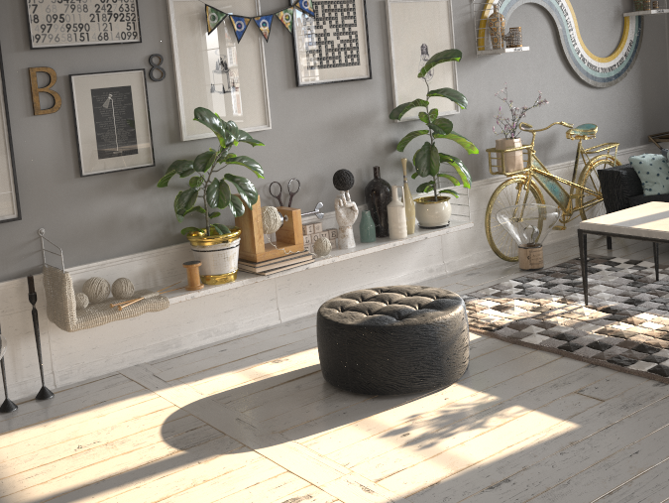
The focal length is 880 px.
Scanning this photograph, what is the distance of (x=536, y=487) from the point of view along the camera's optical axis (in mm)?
3164

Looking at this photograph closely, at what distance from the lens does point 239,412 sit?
13.3 ft

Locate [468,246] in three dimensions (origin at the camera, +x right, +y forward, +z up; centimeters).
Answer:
(95, 627, 4)

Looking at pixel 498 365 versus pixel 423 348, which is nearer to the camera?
pixel 423 348

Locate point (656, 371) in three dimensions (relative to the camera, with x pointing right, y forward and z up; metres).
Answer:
(1.44, 4.02, -0.53)

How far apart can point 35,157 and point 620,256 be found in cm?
398

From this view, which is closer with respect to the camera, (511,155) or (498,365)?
(498,365)

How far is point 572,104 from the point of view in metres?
6.79

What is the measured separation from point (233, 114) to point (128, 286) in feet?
3.77

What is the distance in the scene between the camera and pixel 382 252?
5.79 meters

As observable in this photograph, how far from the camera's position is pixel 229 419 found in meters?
3.98

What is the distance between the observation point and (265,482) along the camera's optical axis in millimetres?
3372

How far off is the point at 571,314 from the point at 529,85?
2.19 m

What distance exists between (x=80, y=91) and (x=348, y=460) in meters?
2.30

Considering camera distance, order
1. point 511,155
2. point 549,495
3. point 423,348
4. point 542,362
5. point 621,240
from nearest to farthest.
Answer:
1. point 549,495
2. point 423,348
3. point 542,362
4. point 511,155
5. point 621,240

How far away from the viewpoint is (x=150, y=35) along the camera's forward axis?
4628 mm

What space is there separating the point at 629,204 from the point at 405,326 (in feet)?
9.74

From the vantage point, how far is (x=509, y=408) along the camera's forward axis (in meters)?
3.84

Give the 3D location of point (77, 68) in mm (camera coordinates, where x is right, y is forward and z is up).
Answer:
(-1320, 4417, 933)

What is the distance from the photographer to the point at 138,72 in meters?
4.59

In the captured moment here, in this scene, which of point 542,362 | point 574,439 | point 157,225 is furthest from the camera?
point 157,225

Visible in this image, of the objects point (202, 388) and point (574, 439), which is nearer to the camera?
point (574, 439)

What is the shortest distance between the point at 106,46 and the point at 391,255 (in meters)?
2.35
